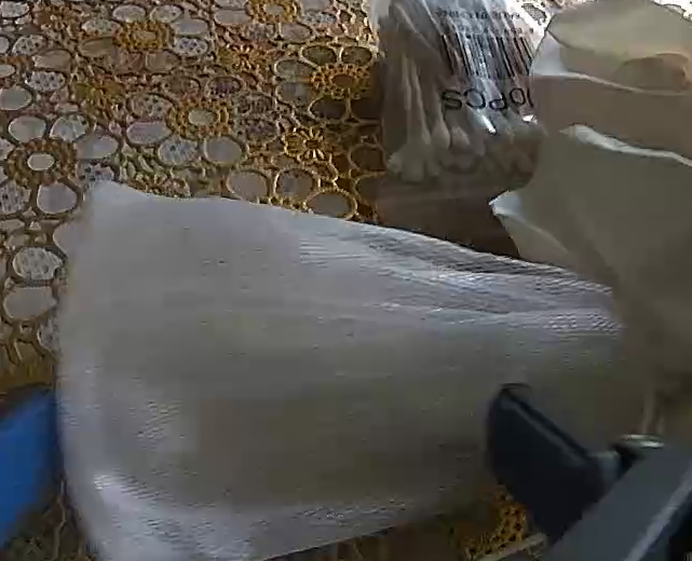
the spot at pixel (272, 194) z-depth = 0.21 m
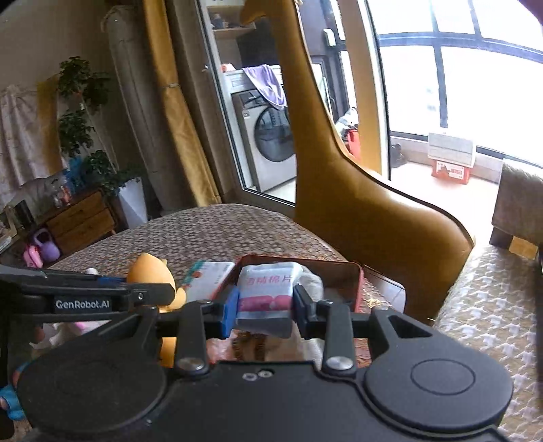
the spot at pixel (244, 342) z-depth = 0.29 m
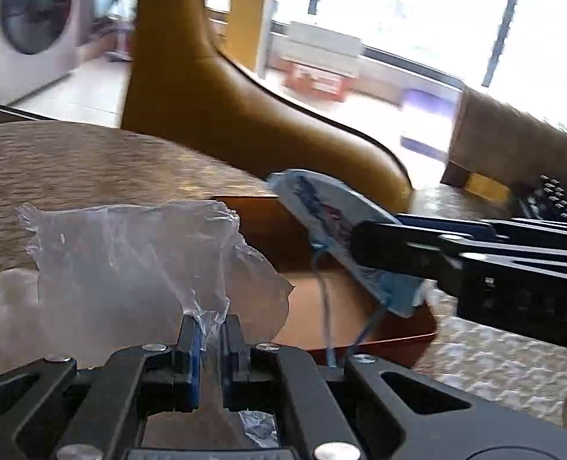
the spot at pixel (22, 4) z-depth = 1.41 m
